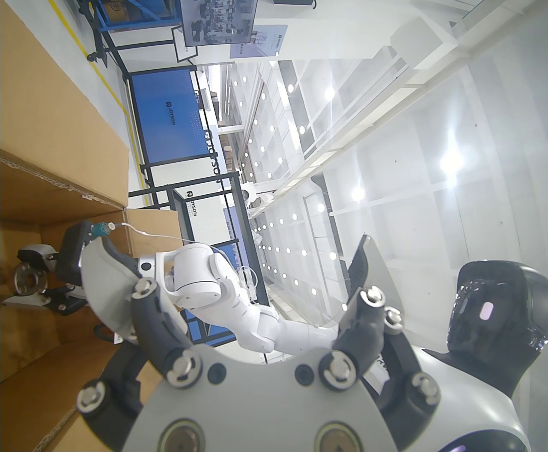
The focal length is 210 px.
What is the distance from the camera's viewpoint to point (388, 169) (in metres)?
4.035

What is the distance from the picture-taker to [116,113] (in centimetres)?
254.3

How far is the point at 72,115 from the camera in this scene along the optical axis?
227 millimetres

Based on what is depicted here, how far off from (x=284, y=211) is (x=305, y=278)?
7.198 feet

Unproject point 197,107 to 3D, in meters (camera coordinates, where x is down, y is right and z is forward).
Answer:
(-1.966, -1.040, 3.232)

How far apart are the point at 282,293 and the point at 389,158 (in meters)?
4.841

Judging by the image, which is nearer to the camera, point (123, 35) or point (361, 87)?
point (123, 35)

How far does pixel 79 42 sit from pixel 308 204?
17.146ft

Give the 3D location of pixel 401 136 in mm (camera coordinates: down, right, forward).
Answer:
(-1761, 2638, 3730)

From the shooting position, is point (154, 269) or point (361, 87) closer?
point (154, 269)

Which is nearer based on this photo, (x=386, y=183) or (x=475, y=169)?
(x=475, y=169)

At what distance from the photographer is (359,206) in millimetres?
4604

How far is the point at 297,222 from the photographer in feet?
20.358

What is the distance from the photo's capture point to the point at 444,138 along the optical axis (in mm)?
3126

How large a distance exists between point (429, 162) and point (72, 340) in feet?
15.225

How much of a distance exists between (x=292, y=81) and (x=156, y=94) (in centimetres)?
304.8

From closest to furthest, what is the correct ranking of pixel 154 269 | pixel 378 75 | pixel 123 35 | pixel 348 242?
pixel 154 269 < pixel 123 35 < pixel 378 75 < pixel 348 242

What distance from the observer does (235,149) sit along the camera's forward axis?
6.136 meters

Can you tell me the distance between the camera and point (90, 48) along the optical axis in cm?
200.0

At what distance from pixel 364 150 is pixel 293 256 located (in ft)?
11.691

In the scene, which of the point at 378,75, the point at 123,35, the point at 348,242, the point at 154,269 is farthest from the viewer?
the point at 348,242

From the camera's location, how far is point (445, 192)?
10.874ft

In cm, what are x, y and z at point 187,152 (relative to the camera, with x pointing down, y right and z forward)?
(-121.2, -116.3, 318.5)
